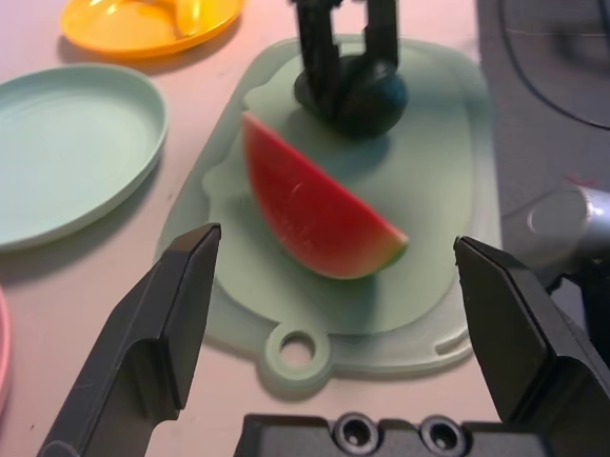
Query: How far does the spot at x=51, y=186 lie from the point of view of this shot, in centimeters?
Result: 30.9cm
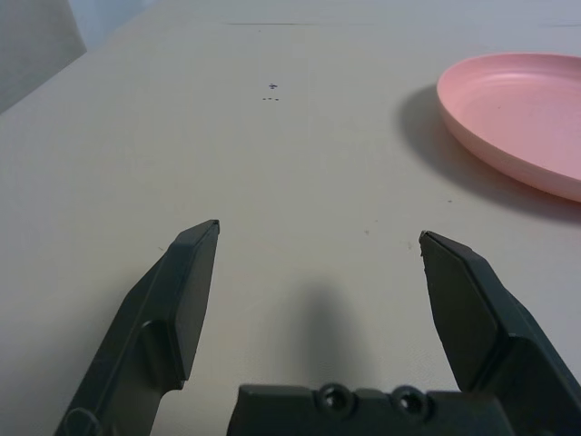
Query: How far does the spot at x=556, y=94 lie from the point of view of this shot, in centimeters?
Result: 29.2cm
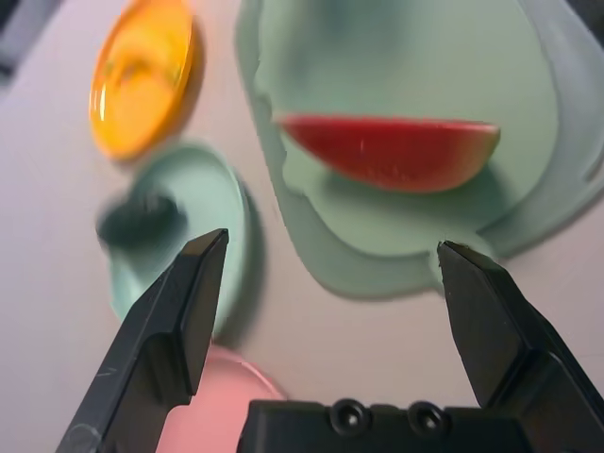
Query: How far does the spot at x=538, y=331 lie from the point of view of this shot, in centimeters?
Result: 7.8cm
